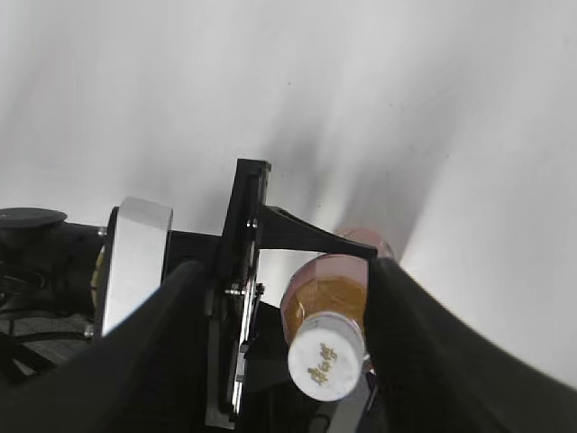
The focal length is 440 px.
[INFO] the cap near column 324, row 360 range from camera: 17.5 centimetres
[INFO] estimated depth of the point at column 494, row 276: 36.7 centimetres
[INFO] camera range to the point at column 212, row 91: 42.1 centimetres
